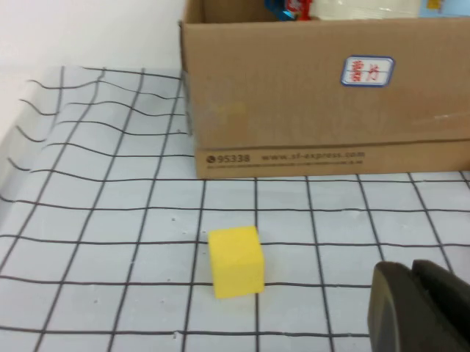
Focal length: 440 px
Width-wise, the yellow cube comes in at 3.7 cm.
